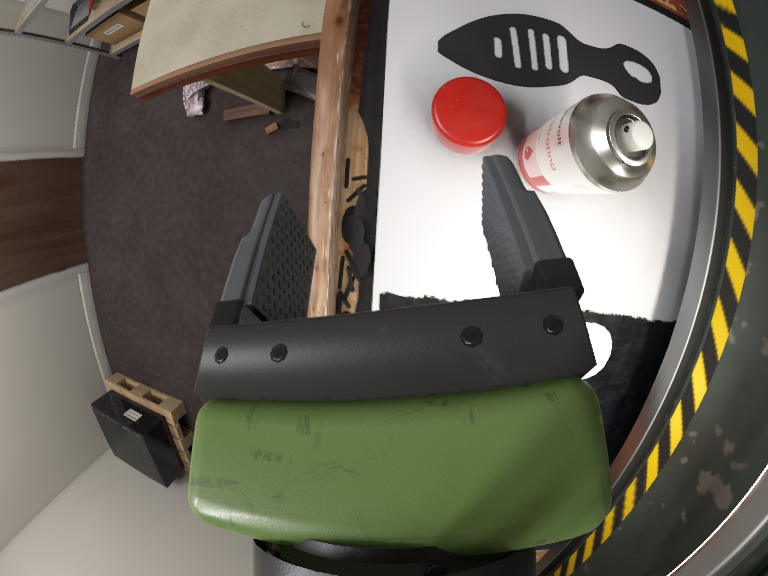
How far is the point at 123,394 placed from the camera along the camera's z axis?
1.718 m

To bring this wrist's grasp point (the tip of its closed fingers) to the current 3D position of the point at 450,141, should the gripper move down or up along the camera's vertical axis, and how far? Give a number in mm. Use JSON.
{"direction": "up", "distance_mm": 88}

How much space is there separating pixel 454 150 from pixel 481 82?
7.0 cm

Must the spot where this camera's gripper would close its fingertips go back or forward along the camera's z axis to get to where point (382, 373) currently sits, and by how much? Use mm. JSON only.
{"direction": "back", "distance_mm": 65}

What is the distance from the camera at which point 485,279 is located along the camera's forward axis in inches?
12.08

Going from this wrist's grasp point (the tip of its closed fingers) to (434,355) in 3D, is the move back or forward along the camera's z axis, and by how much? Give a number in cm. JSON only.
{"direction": "back", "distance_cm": 6.5}

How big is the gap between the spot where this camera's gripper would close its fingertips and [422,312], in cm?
7.1

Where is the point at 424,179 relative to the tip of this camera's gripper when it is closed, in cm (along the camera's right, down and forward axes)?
(3.7, -7.0, 16.3)

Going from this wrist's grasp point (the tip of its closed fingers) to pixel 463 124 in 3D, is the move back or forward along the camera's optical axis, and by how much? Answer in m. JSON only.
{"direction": "forward", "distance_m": 0.102}

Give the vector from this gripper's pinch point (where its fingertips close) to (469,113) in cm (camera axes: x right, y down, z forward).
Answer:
(6.8, -10.9, 9.9)

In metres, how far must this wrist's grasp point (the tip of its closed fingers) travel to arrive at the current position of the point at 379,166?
0.211

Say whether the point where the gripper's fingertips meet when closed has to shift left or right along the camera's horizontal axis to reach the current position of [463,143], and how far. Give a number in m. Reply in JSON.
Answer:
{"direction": "right", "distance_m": 0.063}

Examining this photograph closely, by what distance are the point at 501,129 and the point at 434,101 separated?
0.060m

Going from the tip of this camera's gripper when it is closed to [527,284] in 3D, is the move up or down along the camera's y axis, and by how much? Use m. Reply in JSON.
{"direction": "down", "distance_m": 0.032}

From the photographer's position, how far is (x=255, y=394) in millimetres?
65

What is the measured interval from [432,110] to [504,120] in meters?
0.060

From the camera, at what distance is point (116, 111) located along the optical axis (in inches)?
50.44

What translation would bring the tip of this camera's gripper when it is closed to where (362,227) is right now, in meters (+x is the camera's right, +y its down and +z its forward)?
(-0.025, -0.031, 0.205)

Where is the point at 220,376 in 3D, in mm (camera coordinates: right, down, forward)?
(-41, 22, 70)

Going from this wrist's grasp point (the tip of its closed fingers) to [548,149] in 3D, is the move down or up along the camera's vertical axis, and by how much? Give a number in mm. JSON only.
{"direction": "up", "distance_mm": 63}
